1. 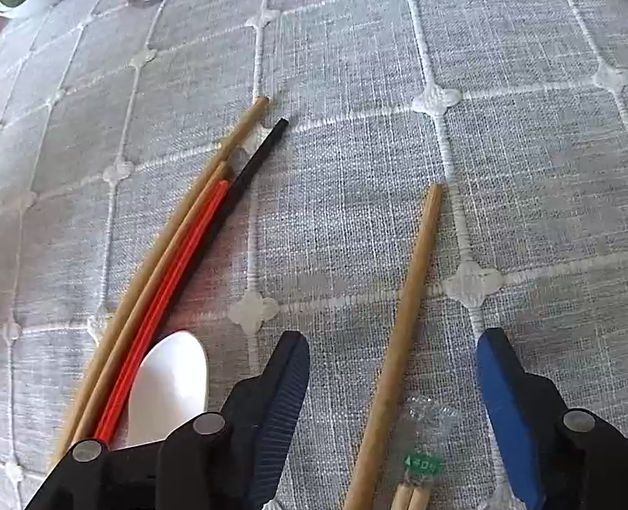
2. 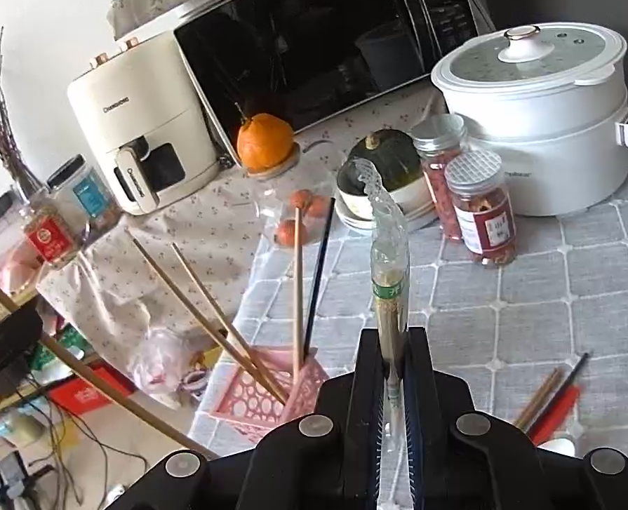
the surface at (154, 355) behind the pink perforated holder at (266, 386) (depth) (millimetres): 408
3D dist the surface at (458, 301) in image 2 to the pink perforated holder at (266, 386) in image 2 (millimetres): 214
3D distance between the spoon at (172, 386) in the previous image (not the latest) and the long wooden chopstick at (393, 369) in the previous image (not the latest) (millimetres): 71
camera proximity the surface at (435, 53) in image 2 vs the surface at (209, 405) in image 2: surface at (209, 405) in image 2
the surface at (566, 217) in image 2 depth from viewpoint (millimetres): 437
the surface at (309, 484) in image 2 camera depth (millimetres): 72
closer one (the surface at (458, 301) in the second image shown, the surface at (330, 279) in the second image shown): surface at (458, 301) in the second image shown
